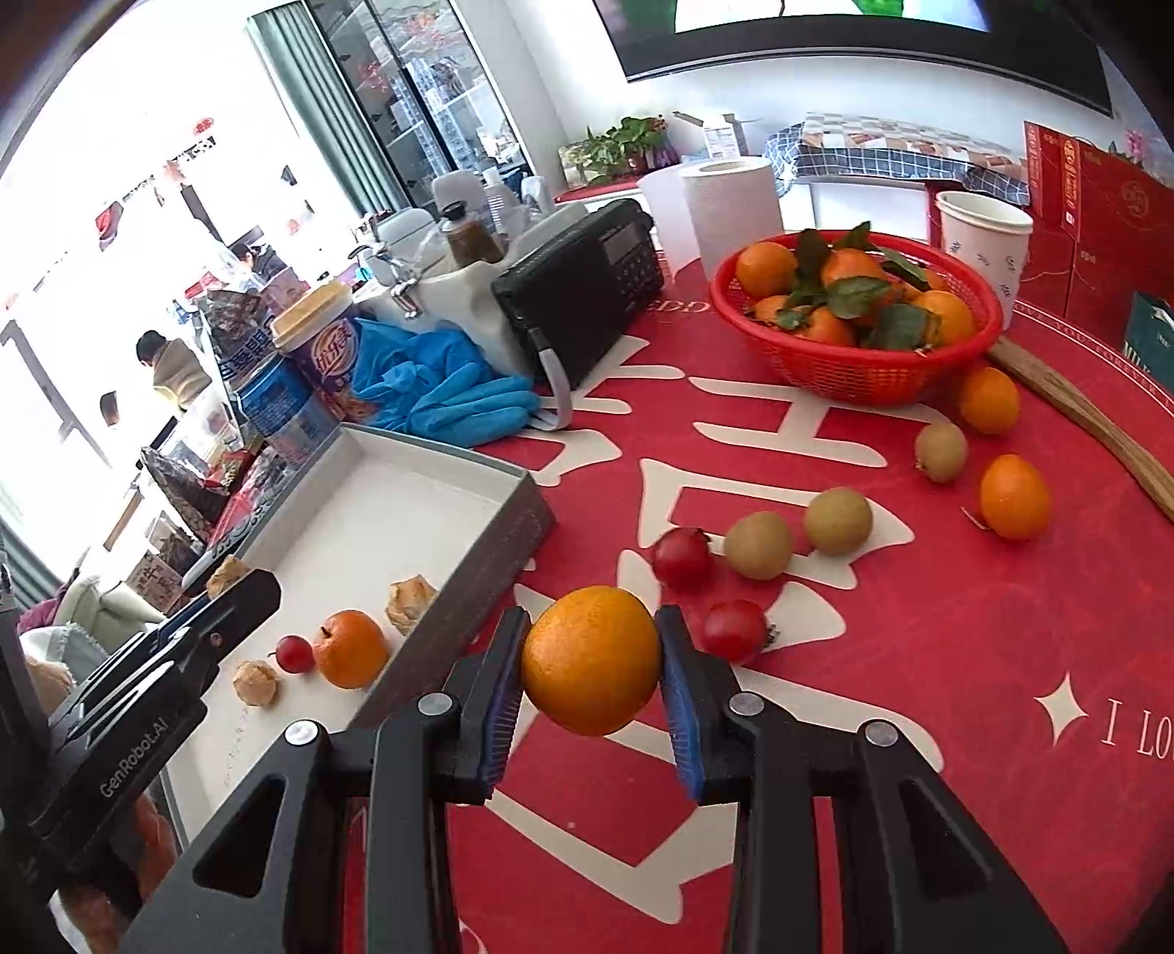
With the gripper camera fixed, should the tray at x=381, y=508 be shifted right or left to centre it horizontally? Right.
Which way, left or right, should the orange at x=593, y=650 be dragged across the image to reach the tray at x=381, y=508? Left.
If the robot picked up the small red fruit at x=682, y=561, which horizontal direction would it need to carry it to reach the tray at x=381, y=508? Left.
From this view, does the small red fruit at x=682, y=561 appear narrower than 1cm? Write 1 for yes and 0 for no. 0
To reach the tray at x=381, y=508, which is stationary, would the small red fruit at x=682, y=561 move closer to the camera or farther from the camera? Farther.
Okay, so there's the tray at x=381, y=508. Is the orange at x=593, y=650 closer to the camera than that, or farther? Closer.
